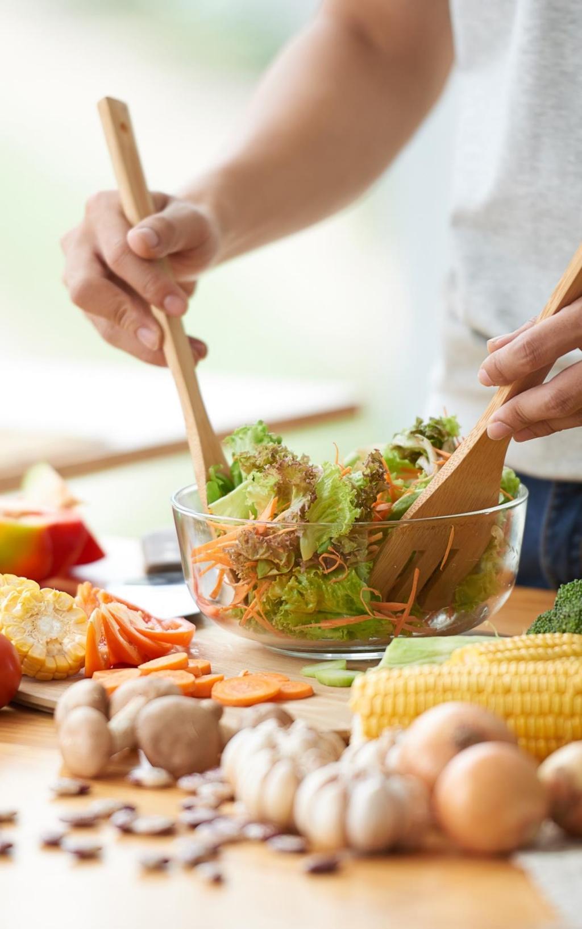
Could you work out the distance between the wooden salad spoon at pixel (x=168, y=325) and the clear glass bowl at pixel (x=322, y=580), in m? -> 0.292 m
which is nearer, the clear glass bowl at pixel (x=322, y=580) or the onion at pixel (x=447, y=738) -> The onion
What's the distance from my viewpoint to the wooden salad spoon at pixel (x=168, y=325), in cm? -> 120.0 cm
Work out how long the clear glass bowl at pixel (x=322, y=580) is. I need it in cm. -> 21.1 cm
